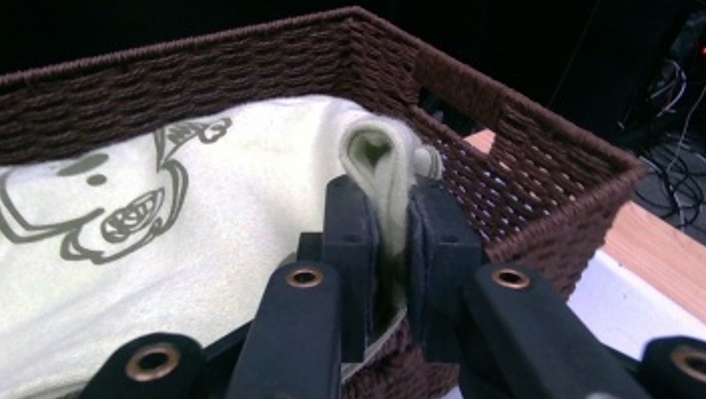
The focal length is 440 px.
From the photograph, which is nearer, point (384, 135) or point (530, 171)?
point (384, 135)

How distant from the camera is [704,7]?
1368 mm

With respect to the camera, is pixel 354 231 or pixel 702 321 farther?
pixel 702 321

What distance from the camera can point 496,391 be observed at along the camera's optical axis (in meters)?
0.064

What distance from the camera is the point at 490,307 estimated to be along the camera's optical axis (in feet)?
0.213

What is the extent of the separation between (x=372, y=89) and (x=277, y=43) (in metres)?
0.087

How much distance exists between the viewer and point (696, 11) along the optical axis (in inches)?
53.93

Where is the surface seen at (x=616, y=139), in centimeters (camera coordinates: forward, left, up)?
(143.9, -87.0, 19.9)

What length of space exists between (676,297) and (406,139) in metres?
0.322

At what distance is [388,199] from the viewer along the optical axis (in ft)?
0.324

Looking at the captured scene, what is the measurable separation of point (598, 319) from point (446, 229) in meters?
0.258

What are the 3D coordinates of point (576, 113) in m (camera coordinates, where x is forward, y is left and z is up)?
(1.307, -0.670, 0.259)

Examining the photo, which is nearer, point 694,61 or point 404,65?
point 404,65

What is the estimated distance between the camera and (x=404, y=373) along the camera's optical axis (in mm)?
187

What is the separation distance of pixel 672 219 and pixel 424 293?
5.192ft

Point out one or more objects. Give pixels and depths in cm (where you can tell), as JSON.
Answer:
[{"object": "cloth", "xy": [173, 259]}, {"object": "basket", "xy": [173, 69], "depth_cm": 31.1}]

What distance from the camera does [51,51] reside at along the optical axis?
0.634m

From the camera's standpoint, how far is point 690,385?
5.4 centimetres
